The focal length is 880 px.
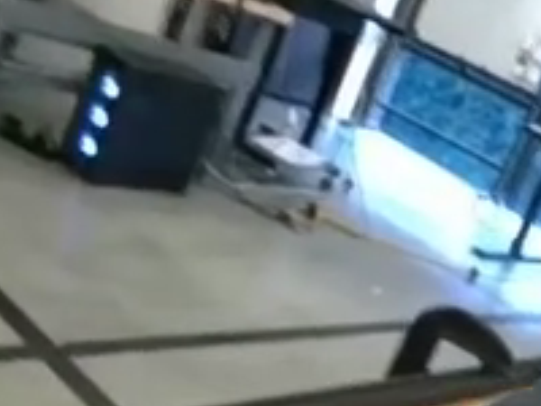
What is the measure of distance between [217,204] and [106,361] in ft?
5.610

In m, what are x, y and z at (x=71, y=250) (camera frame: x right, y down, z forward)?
(-0.607, 0.158, 3.051)

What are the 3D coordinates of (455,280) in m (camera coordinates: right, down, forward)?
(0.920, 0.383, 4.309)

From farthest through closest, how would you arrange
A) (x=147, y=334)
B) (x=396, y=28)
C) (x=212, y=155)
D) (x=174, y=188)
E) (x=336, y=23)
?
(x=396, y=28) > (x=336, y=23) > (x=212, y=155) > (x=174, y=188) > (x=147, y=334)

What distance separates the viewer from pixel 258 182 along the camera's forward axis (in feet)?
14.565

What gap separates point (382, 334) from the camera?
3309 mm

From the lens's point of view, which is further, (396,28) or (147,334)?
(396,28)

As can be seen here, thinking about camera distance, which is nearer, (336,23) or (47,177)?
(47,177)

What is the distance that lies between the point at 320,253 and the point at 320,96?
61.09 inches

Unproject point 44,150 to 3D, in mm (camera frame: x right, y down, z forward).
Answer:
(-856, -201, 3839)

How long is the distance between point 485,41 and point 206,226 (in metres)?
2.442

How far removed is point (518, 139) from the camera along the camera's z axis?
5.204 meters

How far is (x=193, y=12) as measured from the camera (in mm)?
4373

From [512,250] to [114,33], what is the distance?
2598 mm

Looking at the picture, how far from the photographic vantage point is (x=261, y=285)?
132.43 inches

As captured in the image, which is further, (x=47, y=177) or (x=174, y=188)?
(x=174, y=188)

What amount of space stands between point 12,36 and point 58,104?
34.6cm

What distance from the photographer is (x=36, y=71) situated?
3832 mm

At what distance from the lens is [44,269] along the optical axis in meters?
2.851

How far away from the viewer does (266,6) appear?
13.489 ft

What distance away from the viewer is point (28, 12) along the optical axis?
3620mm

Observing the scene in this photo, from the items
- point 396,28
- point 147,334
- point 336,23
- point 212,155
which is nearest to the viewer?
point 147,334

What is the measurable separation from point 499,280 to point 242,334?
2147 millimetres
